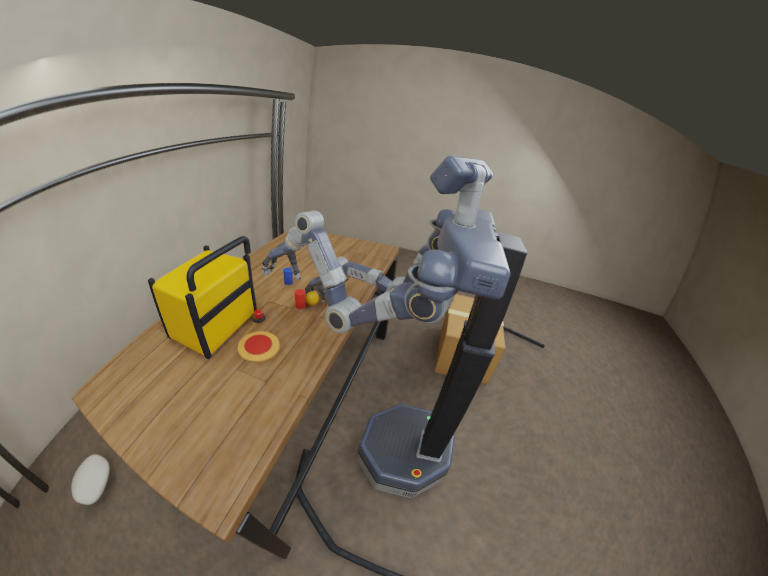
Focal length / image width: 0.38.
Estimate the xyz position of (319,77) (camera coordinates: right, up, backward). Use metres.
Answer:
(-0.911, 2.973, -3.268)

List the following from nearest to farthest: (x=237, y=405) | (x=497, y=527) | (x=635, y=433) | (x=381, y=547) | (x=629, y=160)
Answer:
(x=237, y=405)
(x=381, y=547)
(x=497, y=527)
(x=635, y=433)
(x=629, y=160)

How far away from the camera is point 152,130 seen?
4.848ft

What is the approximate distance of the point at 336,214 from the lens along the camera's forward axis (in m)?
4.26

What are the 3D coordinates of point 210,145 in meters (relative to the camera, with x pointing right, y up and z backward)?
(-1.624, 1.334, -2.143)

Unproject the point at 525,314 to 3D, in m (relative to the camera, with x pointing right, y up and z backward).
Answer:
(1.624, -0.304, -3.043)

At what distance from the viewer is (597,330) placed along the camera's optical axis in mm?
2890

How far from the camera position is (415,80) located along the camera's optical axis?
119.59 inches

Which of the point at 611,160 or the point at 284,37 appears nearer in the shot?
the point at 284,37

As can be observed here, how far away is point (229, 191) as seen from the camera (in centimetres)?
261.7

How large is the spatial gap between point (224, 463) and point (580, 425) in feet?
7.74

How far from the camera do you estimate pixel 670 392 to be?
194.2 centimetres

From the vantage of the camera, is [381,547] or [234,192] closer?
[381,547]

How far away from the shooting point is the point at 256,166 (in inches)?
114.85

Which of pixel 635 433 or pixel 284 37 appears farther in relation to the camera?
pixel 284 37

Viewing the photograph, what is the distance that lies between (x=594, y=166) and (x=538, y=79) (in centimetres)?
134.8

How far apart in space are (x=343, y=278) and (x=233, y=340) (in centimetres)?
63.3

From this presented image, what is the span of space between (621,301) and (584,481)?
11.649 feet

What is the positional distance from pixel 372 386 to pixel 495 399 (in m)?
0.94

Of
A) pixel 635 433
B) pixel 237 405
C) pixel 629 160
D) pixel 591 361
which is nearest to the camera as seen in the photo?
pixel 237 405

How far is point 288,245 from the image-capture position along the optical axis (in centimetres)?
85.0

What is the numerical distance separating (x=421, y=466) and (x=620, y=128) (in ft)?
14.40

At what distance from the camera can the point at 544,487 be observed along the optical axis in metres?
1.33
